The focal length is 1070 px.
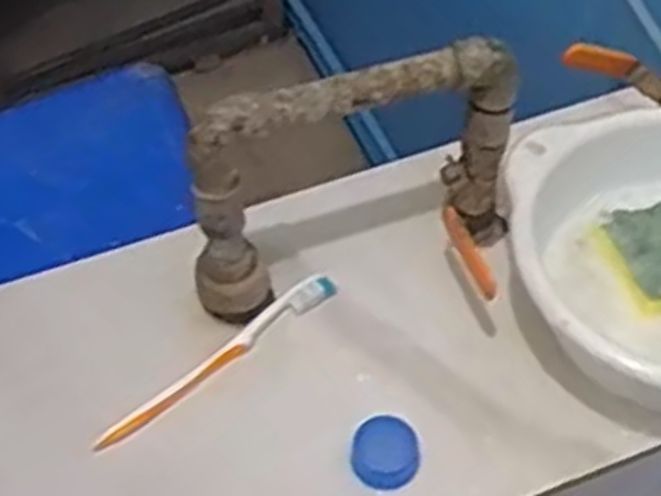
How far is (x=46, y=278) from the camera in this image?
693mm

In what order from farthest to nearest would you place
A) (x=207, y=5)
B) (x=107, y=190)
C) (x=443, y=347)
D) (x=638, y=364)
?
1. (x=207, y=5)
2. (x=107, y=190)
3. (x=443, y=347)
4. (x=638, y=364)

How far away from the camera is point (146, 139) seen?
89.3cm

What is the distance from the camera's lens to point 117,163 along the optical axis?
0.890 meters

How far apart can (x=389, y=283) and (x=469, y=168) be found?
0.102m

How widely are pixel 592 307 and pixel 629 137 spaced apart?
0.118 metres

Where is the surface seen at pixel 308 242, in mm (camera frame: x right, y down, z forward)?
(-15, -3, 721)

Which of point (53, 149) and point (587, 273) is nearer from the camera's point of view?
point (587, 273)

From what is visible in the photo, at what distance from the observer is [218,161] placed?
1.851 feet

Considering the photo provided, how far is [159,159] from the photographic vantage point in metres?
0.887

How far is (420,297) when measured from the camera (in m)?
0.709

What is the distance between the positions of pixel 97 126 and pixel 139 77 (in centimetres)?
5.9

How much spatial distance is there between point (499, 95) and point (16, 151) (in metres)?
0.465

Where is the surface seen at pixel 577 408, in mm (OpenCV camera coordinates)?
(159, 103, 685)

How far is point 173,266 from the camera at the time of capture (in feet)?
2.296

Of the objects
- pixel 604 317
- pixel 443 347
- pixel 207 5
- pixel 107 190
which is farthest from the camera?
pixel 207 5

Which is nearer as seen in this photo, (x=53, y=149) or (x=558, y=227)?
(x=558, y=227)

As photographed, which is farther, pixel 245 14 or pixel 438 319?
pixel 245 14

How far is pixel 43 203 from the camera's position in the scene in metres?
0.877

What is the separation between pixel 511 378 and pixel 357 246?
13.4 cm

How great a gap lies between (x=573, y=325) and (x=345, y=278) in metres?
0.183

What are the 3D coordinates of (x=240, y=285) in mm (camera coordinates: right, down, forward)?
(-54, 22, 642)

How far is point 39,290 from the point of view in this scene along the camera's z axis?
69.3cm
